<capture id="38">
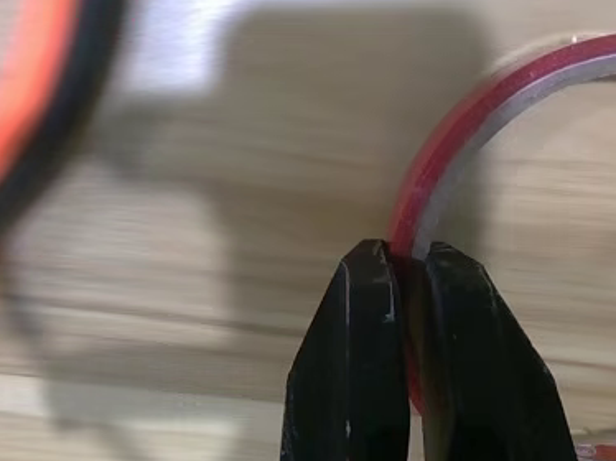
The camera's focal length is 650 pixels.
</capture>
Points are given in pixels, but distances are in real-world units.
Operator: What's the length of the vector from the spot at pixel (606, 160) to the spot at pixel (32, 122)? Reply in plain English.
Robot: The Euclidean distance from the spot at pixel (606, 160) to the spot at pixel (32, 122) measures 4.6 inches.
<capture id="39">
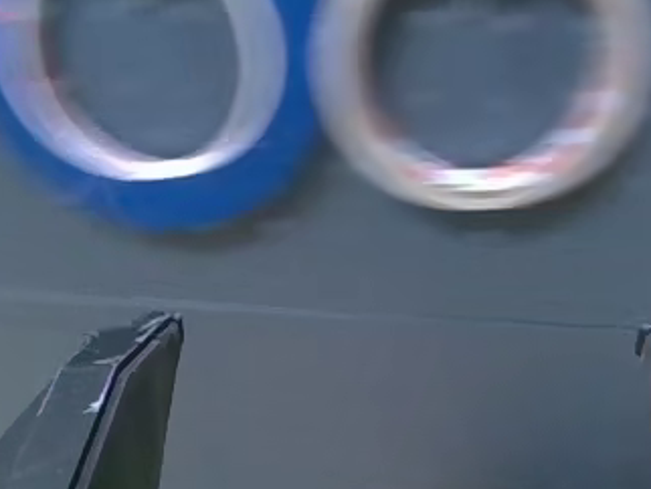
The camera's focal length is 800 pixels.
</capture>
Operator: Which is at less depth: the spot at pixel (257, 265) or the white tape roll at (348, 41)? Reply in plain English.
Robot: Comparing how far the spot at pixel (257, 265) and the white tape roll at (348, 41) are from the camera, the nearer is the white tape roll at (348, 41).
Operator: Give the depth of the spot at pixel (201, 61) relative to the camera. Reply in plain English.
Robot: Looking through the camera, the spot at pixel (201, 61) is about 10.0 inches away.
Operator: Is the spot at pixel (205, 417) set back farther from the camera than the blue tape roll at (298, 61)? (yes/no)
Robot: yes
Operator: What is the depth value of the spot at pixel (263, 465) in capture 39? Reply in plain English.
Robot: The spot at pixel (263, 465) in capture 39 lies at roughly 14.0 inches from the camera.
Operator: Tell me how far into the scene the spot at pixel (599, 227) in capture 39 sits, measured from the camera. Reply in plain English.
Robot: In camera coordinates, the spot at pixel (599, 227) in capture 39 has a depth of 10.8 inches.
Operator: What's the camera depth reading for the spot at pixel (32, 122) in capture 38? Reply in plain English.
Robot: The depth of the spot at pixel (32, 122) in capture 38 is 4.9 inches.
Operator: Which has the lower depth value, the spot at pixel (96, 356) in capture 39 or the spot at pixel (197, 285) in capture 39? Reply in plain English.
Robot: When the spot at pixel (96, 356) in capture 39 and the spot at pixel (197, 285) in capture 39 are compared by distance to the camera, the closer is the spot at pixel (96, 356) in capture 39.
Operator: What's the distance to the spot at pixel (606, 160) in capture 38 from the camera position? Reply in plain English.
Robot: From the lens, the spot at pixel (606, 160) in capture 38 is about 5.5 inches away.
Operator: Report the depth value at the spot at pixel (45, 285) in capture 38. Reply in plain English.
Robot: Measured from the camera, the spot at pixel (45, 285) in capture 38 is 5.6 inches away.
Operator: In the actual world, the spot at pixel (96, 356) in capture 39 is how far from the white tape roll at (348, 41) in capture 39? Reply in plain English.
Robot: Between the spot at pixel (96, 356) in capture 39 and the white tape roll at (348, 41) in capture 39, the distance is 6.3 inches.
